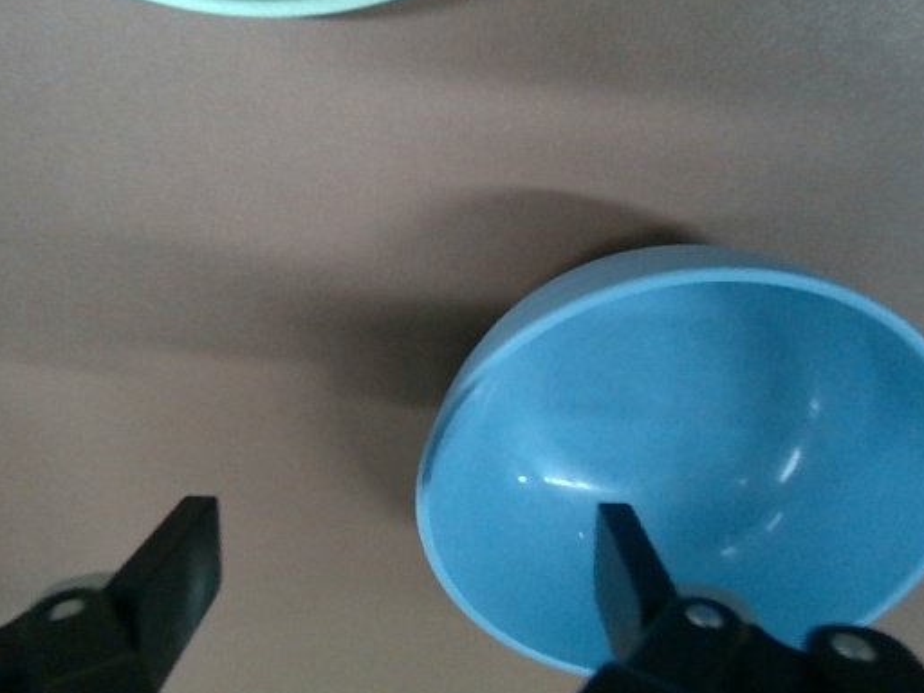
Q: Hit the blue bowl located at (697, 453) sideways toward the nearest side edge of the frame. Which way is that, left or right?
A: right
Q: Pushing the blue bowl located at (697, 453) from its left side in the image, would it travel toward the edge or the middle of the photo?
A: the edge
